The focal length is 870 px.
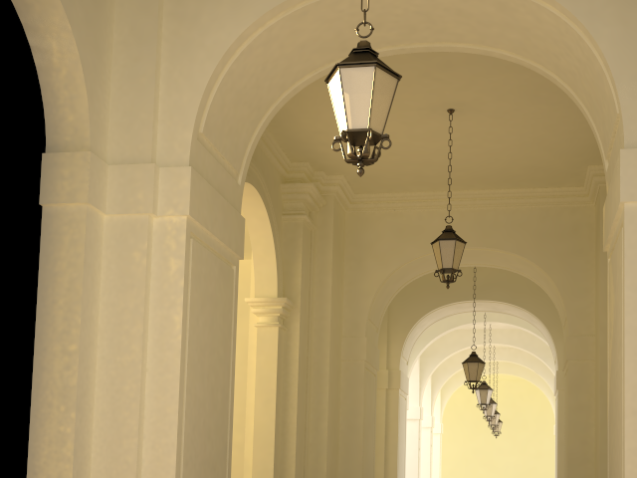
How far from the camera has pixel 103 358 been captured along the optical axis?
7.39m

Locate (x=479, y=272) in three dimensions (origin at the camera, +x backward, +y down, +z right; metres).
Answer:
(-20.15, 0.76, 3.70)

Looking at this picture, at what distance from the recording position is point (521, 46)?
8.51m

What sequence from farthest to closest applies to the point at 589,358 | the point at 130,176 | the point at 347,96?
the point at 589,358 > the point at 130,176 > the point at 347,96

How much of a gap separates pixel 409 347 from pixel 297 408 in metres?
7.48

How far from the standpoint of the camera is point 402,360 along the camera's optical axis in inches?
801

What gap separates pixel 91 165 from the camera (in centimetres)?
751

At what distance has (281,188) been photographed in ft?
48.4

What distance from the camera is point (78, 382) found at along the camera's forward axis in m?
7.07

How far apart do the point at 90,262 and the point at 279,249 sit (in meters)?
6.94

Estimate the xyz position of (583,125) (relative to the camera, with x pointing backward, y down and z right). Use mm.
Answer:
(-12984, -1617, 3856)

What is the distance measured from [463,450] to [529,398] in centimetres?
399

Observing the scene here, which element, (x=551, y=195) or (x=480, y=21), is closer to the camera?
(x=480, y=21)

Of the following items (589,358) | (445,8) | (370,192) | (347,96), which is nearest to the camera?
(347,96)

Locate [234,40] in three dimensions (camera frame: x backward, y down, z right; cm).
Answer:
(-802, -166, -71)

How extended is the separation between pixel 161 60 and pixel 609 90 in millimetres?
3829

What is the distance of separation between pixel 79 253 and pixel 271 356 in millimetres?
6794

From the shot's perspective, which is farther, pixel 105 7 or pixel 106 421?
pixel 105 7

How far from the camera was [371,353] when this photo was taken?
1616 centimetres

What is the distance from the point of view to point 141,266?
7536 mm

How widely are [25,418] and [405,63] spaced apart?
669 cm

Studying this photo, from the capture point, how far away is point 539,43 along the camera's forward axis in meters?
8.25

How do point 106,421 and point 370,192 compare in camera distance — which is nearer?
point 106,421
